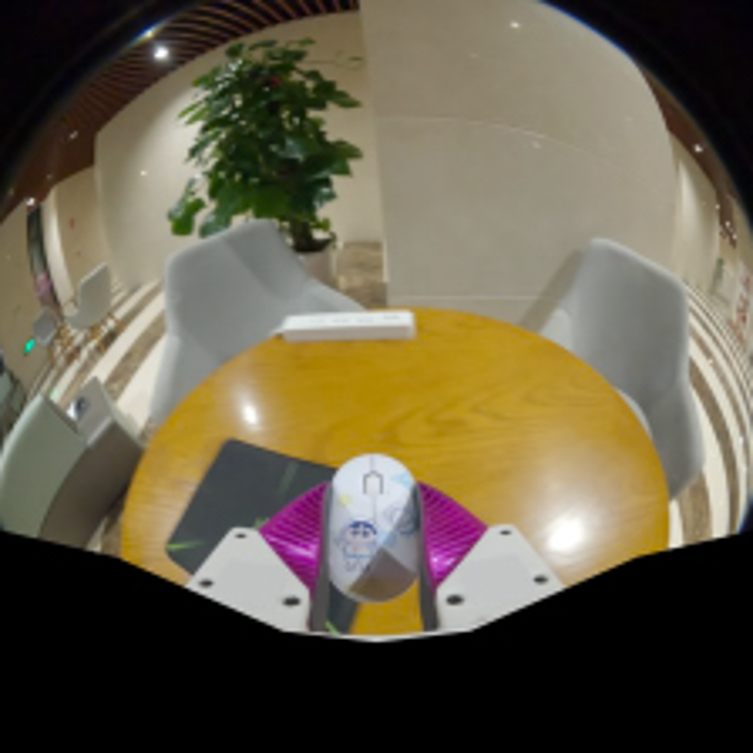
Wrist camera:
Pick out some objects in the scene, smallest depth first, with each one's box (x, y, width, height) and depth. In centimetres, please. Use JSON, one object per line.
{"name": "black mouse pad", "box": [165, 440, 191, 192], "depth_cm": 32.5}
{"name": "white power strip", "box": [276, 309, 141, 34], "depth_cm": 52.7}
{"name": "gray chair", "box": [151, 219, 212, 205], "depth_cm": 96.1}

